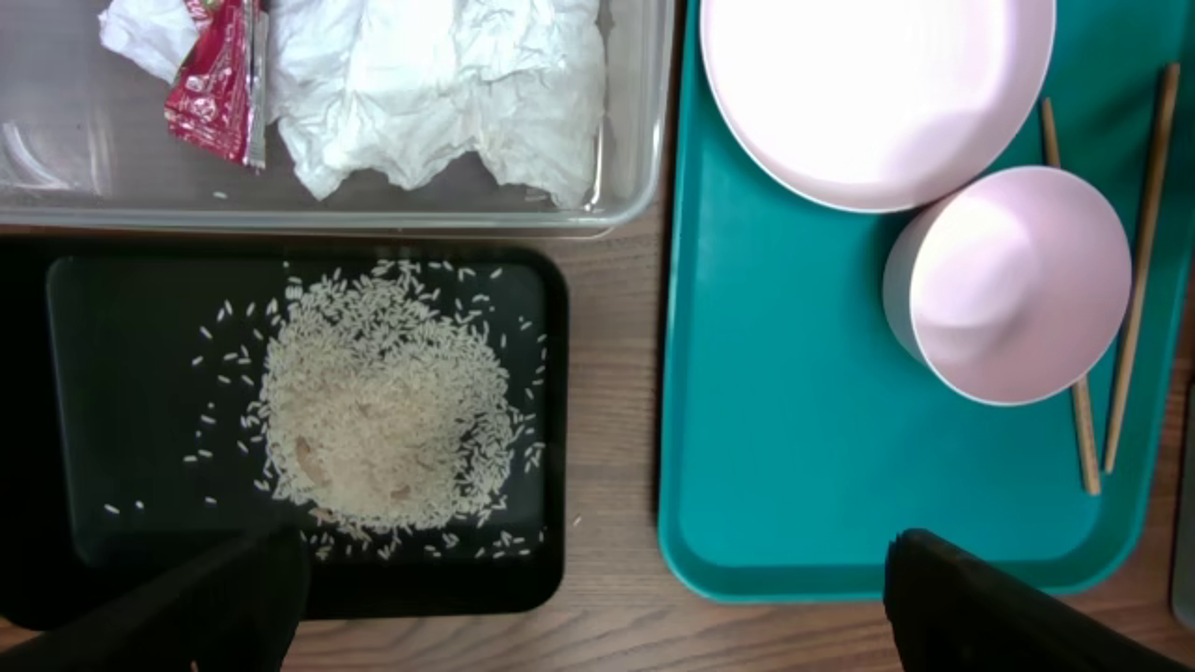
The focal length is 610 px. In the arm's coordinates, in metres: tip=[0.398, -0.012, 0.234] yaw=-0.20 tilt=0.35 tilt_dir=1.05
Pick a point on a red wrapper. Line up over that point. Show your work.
Red wrapper: pixel (217, 92)
Where the gripper would land: (548, 344)
Offset right in the image ≈ -0.139 m
Offset up in the image ≈ 0.114 m
Image right, in the arm's axes = (cos(yaw), sin(yaw)) = (cos(-0.20), sin(-0.20)) = (0.980, -0.199)
Image up, in the arm's axes = (-sin(yaw), cos(yaw)) = (0.199, 0.980)
Move = offset right · image right + offset up · image up = -0.139 · (0.980, -0.199) + 0.114 · (0.199, 0.980) = (-0.114, 0.139) m
Goal = tip + move = (0.398, -0.012) + (-0.114, 0.139) = (0.284, 0.127) m
Length of the move = √((-0.114)² + 0.139²) = 0.180 m
Lined up before the move (within 0.02 m)? 0.180 ≥ 0.02, so no
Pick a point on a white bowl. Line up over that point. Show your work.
White bowl: pixel (878, 92)
Where the gripper would land: (548, 344)
Offset right in the image ≈ 0.178 m
Offset up in the image ≈ 0.138 m
Image right, in the arm's axes = (cos(yaw), sin(yaw)) = (cos(-0.20), sin(-0.20)) = (0.980, -0.199)
Image up, in the arm's axes = (-sin(yaw), cos(yaw)) = (0.199, 0.980)
Move = offset right · image right + offset up · image up = 0.178 · (0.980, -0.199) + 0.138 · (0.199, 0.980) = (0.202, 0.100) m
Goal = tip + move = (0.398, -0.012) + (0.202, 0.100) = (0.600, 0.088) m
Length of the move = √(0.202² + 0.100²) = 0.225 m
Lined up before the move (within 0.02 m)? 0.225 ≥ 0.02, so no
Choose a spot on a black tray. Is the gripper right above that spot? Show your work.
Black tray: pixel (139, 290)
Where the gripper would land: (548, 344)
Offset right in the image ≈ -0.207 m
Offset up in the image ≈ 0.028 m
Image right, in the arm's axes = (cos(yaw), sin(yaw)) = (cos(-0.20), sin(-0.20)) = (0.980, -0.199)
Image up, in the arm's axes = (-sin(yaw), cos(yaw)) = (0.199, 0.980)
Move = offset right · image right + offset up · image up = -0.207 · (0.980, -0.199) + 0.028 · (0.199, 0.980) = (-0.197, 0.069) m
Goal = tip + move = (0.398, -0.012) + (-0.197, 0.069) = (0.201, 0.057) m
Length of the move = √((-0.197)² + 0.069²) = 0.209 m
Lined up (within 0.02 m)? 0.209 ≥ 0.02, so no
